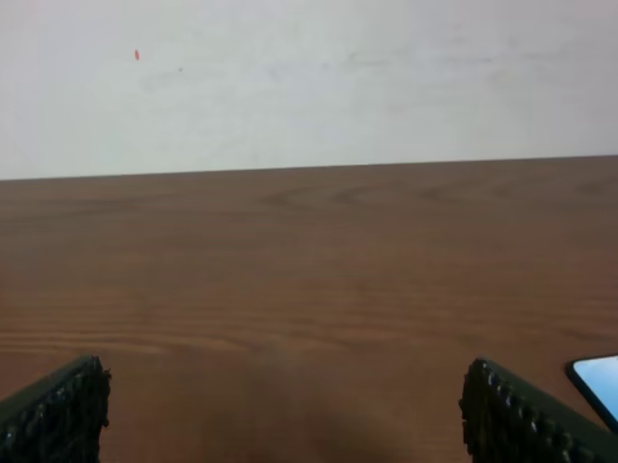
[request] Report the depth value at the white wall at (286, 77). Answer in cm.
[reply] It's 55.0 cm away.
